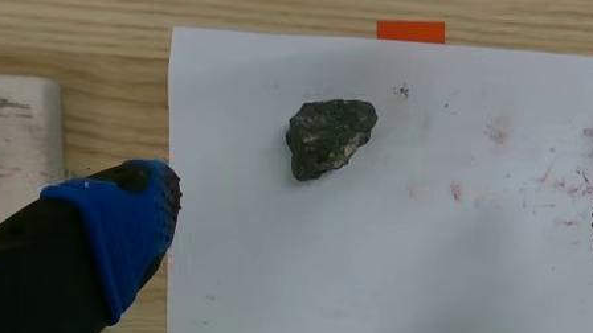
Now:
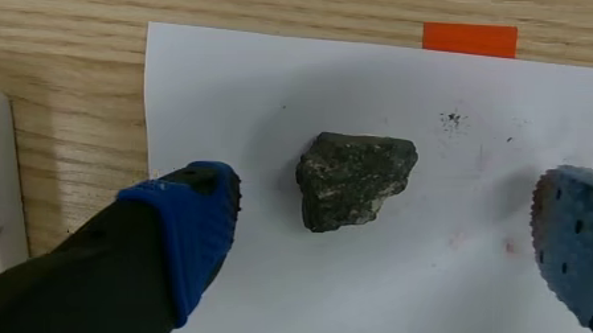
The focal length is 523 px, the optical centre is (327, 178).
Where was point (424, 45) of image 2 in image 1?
[378, 36]
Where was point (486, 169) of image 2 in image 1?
[431, 131]
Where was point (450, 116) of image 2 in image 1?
[401, 90]
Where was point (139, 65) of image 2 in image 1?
[165, 60]
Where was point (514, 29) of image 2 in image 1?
[442, 24]
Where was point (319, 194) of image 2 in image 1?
[304, 140]
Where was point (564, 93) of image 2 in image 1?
[483, 69]
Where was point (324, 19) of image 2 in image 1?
[303, 20]
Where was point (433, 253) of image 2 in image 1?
[396, 201]
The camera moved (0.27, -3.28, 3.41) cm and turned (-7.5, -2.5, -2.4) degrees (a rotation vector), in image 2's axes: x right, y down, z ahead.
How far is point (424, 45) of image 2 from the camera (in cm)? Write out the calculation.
Match in image 1: (378, 36)
Lens distortion: small
Without the rotation = (378, 36) rotated by (7.5, 2.5, 2.4) degrees = (412, -39)
Disparity in y = -39 − 45 = -84 px
Pixels from centre = -39 − 178 = -217 px
Depth = (focal length × move down − pixels from centre × move ahead) / disparity = (523 × (-3.28) − (-217) × 3.41) / (-84) = (-1715.44 − (-739.97)) / (-84) = -975.47 / (-84) = 11.6 cm
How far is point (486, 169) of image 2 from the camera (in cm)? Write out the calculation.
Match in image 1: (431, 131)
Lens distortion: small
Without the rotation = (431, 131) rotated by (7.5, 2.5, 2.4) degrees = (461, 65)
Disparity in y = 65 − 169 = -104 px
Pixels from centre = 65 − 178 = -113 px
Depth = (focal length × move down − pixels from centre × move ahead) / disparity = (523 × (-3.28) − (-113) × 3.41) / (-104) = (-1715.44 − (-385.33)) / (-104) = -1330.11 / (-104) = 12.8 cm
